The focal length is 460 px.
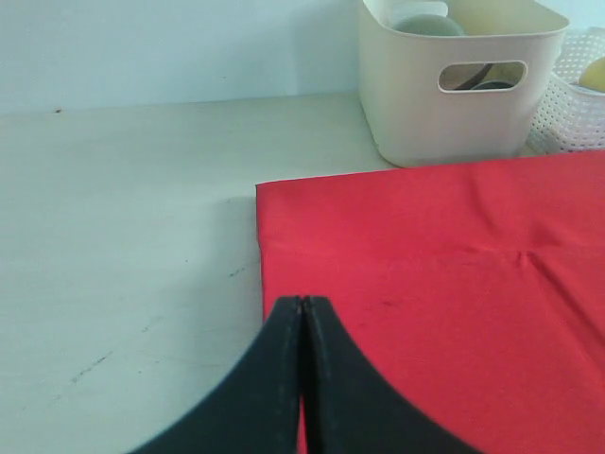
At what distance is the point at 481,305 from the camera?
1.076 ft

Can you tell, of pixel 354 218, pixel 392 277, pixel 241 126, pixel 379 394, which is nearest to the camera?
pixel 379 394

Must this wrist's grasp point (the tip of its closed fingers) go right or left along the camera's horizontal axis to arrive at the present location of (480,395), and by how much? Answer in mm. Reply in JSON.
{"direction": "right", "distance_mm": 104}

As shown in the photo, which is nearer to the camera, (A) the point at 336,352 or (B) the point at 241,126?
(A) the point at 336,352

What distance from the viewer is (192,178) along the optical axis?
48.6cm

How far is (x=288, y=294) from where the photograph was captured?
0.33 metres

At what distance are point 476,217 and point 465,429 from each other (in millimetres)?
192

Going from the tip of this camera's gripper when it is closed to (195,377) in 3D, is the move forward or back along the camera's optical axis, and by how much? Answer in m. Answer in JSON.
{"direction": "forward", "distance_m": 0.176}

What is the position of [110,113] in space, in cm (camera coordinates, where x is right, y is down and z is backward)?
(-25.2, -12.3, -62.1)

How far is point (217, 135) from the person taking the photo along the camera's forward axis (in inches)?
22.15

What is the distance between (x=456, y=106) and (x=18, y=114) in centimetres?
55.3

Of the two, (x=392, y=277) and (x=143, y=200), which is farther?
(x=143, y=200)

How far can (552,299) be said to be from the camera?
13.04 inches

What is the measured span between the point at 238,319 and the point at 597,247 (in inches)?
11.15

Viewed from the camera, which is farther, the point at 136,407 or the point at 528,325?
the point at 528,325

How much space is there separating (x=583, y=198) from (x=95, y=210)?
1.458ft

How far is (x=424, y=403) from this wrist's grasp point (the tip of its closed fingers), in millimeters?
187

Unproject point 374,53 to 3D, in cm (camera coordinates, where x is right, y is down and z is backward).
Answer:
(7.5, -15.4, -47.2)

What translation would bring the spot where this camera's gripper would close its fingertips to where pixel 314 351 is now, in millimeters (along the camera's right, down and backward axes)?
(1, -4, 31)

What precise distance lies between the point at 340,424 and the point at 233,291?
29.8 cm

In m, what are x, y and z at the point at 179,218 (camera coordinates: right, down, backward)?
(-0.112, 0.012, -0.430)

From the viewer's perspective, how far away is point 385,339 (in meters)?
0.31

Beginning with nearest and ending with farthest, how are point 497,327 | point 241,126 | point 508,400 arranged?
point 508,400 → point 497,327 → point 241,126

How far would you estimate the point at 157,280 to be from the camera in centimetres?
36.7

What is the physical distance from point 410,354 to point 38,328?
25.7cm

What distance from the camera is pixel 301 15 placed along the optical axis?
591mm

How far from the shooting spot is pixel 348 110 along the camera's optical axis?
61.1 centimetres
